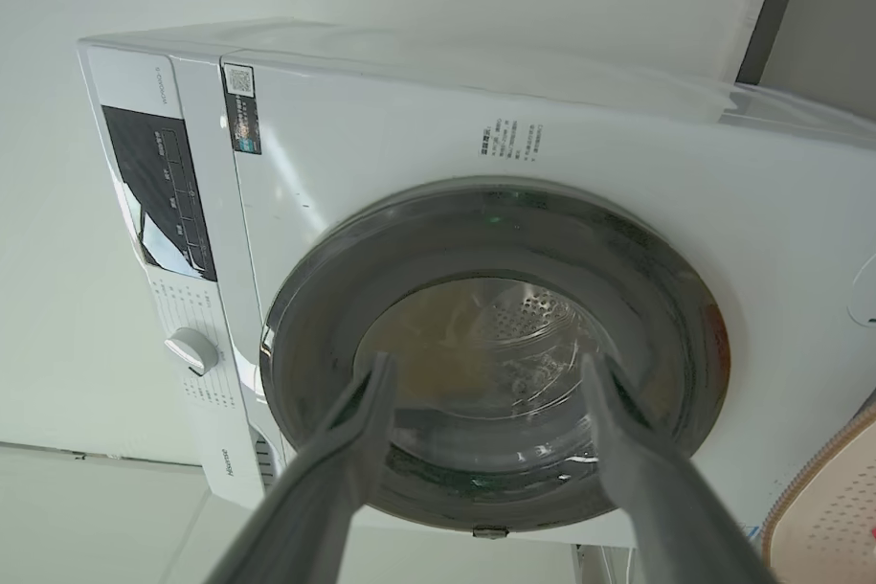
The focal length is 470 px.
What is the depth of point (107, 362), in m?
1.220
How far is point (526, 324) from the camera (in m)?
0.546
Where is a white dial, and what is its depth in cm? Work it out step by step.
Pixel: (190, 343)
Edges: (176, 331), (211, 367)
Apparent size = sqrt((211 - 176)^2 + (367 - 331)^2) = 50 px
Actual size: about 5.3 cm
Distance from the camera = focal length * actual size / apparent size = 470 * 5.3 / 50 = 49.8 cm
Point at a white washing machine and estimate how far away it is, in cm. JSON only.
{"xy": [487, 209], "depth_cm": 37.4}
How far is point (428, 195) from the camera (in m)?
0.371
